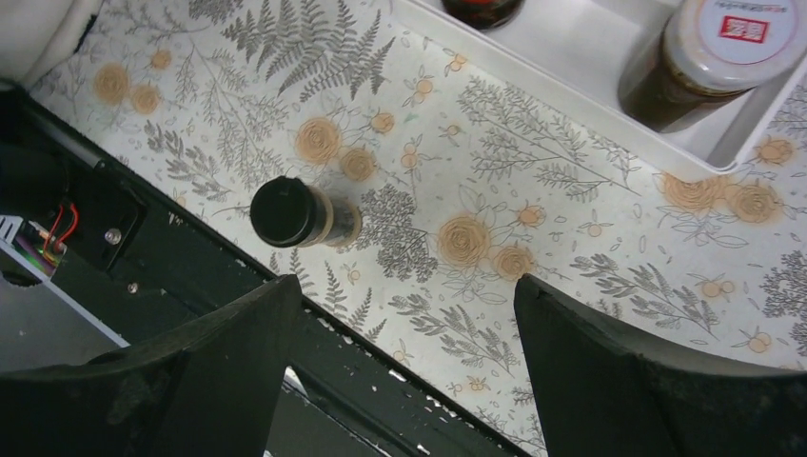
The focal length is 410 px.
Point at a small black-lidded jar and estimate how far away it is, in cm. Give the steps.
Pixel: (301, 218)
Opposite edges: (305, 185), (305, 246)
Apparent size = 246 - 185 = 61 px
Actual size ~ 3.6 cm
Depth = focal length * actual size / apparent size = 410 * 3.6 / 61 = 24.2 cm
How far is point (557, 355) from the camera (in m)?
0.107
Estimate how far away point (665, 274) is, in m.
0.296
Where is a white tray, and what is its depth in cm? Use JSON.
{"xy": [559, 52], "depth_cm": 31.2}
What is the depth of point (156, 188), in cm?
36.9
